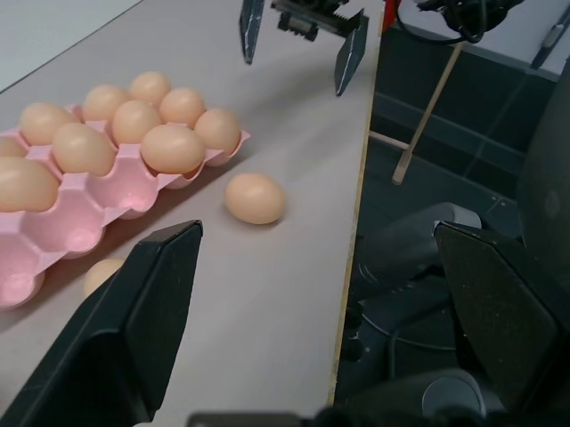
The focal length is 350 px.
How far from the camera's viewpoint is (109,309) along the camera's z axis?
0.062 meters

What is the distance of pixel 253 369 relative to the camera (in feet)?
0.671

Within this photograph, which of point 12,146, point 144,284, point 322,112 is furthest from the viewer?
point 322,112

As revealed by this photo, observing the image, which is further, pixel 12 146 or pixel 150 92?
pixel 150 92

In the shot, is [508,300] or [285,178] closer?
[508,300]

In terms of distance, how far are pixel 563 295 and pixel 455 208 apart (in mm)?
405

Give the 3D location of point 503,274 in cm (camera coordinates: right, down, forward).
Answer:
(4.6, 1.3, 7.3)

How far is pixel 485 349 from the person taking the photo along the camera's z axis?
0.254 feet

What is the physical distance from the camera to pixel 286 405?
19.3 centimetres

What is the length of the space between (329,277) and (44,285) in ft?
0.625

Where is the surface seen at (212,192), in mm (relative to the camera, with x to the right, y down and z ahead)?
(-61, -19, 294)

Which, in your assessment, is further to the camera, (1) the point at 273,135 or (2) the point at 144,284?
(1) the point at 273,135

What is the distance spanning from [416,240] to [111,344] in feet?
1.481

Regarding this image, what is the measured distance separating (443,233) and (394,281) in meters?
0.434

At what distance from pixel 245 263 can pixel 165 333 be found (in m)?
0.177

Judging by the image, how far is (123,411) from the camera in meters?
0.064

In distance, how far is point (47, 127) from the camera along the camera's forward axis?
26.4 cm

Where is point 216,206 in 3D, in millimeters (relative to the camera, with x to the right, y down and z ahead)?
(-55, -6, 284)

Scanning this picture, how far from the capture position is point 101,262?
0.682ft

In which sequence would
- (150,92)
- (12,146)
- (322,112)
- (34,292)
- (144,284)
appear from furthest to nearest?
1. (322,112)
2. (150,92)
3. (12,146)
4. (34,292)
5. (144,284)

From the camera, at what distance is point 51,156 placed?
251 mm

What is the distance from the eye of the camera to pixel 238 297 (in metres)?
0.234

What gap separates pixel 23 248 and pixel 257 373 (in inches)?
6.46
